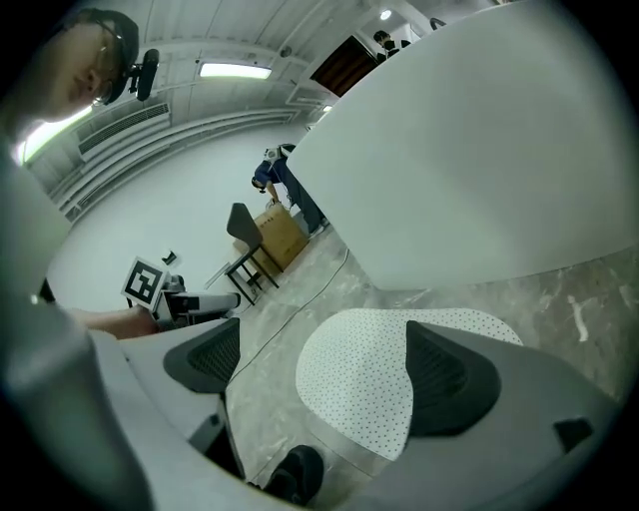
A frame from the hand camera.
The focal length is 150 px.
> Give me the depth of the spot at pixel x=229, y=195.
About 210.1 centimetres
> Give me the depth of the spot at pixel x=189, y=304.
About 16.7 centimetres
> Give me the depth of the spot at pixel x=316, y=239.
About 187.4 centimetres
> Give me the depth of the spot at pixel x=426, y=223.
About 30.6 centimetres
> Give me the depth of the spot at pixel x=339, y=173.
About 34.6 centimetres
